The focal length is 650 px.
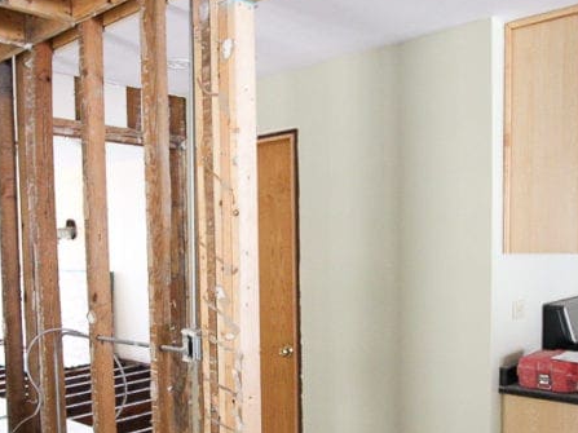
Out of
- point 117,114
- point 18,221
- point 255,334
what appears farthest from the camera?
point 117,114

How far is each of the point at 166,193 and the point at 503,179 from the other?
1304 mm

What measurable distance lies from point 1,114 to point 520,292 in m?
2.46

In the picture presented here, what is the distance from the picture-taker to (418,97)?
2775 millimetres

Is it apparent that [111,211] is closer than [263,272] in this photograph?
No

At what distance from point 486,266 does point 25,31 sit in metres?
2.11

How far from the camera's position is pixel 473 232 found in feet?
8.52

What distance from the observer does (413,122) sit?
278cm

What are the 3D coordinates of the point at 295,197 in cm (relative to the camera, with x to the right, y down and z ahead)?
(2, -8, 319)

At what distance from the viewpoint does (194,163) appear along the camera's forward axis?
2.21 m

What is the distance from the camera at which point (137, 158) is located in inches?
265

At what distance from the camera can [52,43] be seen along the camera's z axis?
2832 millimetres

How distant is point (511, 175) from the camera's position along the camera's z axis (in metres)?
2.63

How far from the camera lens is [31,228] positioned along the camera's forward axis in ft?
9.28

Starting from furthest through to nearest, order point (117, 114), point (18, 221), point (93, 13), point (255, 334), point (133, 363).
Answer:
point (133, 363)
point (117, 114)
point (18, 221)
point (93, 13)
point (255, 334)

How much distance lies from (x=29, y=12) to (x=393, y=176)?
61.5 inches

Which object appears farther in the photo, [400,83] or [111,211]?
[111,211]

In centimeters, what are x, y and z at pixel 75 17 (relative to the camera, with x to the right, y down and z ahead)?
(-81, -74, 251)

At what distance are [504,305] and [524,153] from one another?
0.59 m

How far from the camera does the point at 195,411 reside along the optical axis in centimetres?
374

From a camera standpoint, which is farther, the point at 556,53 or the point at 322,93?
the point at 322,93

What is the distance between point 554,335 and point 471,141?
0.97 m

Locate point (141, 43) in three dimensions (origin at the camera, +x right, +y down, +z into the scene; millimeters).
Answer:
(-510, -581, 2286)
